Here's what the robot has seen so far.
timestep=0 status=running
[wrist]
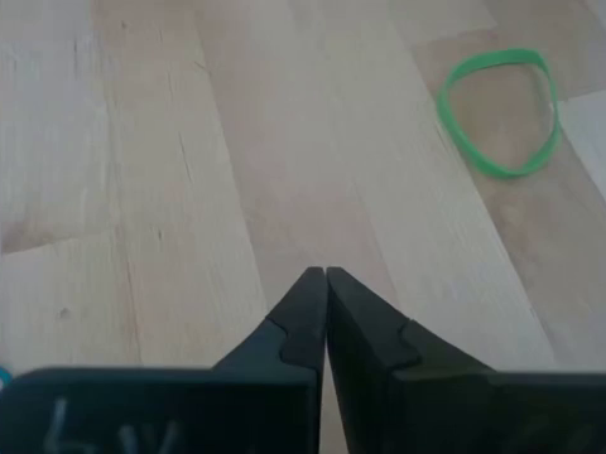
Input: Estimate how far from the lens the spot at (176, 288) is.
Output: 0.149 m.
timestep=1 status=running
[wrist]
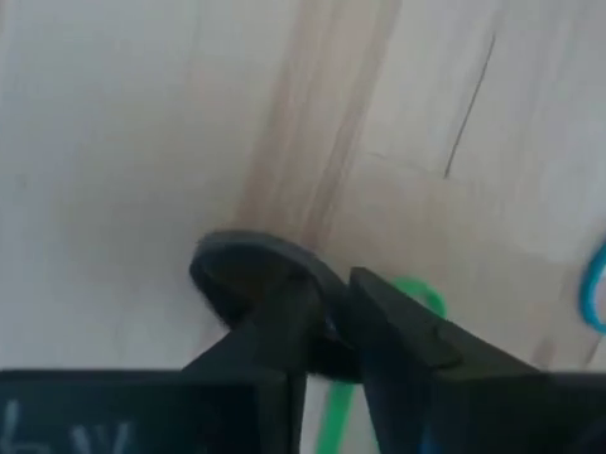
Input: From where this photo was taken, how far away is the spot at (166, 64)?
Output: 0.099 m.
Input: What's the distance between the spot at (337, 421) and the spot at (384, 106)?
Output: 0.092 m.
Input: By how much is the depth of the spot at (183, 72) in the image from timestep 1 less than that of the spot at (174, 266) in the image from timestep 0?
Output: 0.052 m.
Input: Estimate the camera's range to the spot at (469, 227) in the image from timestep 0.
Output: 0.162 m.
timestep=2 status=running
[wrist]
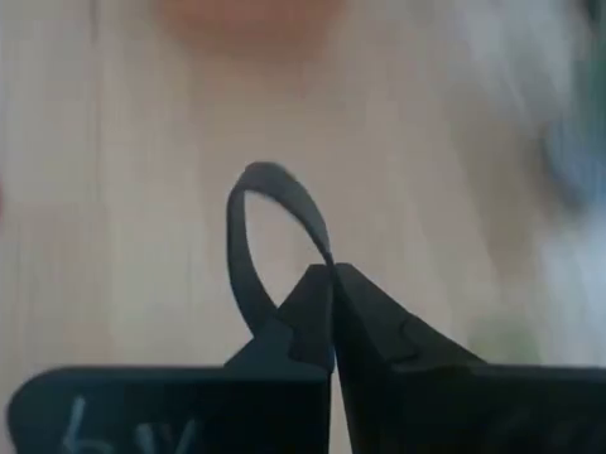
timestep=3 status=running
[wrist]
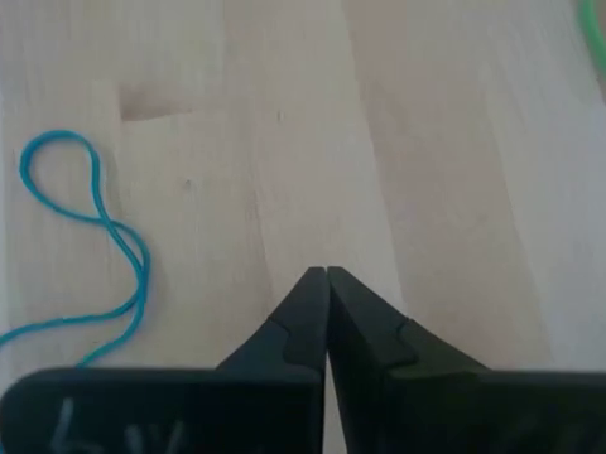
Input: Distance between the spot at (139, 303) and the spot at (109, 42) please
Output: 0.104 m.
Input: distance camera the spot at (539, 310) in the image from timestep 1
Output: 0.127 m.
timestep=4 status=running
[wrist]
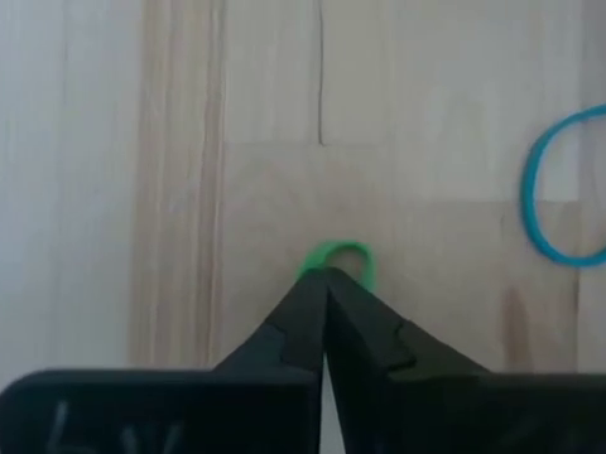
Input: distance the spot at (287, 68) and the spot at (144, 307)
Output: 0.072 m.
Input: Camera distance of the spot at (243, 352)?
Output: 0.064 m.
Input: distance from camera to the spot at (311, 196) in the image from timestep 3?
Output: 0.153 m.
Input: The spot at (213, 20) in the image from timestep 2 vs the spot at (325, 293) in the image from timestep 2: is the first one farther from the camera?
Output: Yes.
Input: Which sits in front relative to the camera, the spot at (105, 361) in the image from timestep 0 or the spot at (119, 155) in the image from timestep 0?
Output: The spot at (105, 361) in the image from timestep 0.
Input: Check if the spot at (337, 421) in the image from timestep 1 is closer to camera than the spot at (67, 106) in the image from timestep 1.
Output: No.
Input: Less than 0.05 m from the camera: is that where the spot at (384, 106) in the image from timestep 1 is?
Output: No.
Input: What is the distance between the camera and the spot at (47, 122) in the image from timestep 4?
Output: 0.108 m.
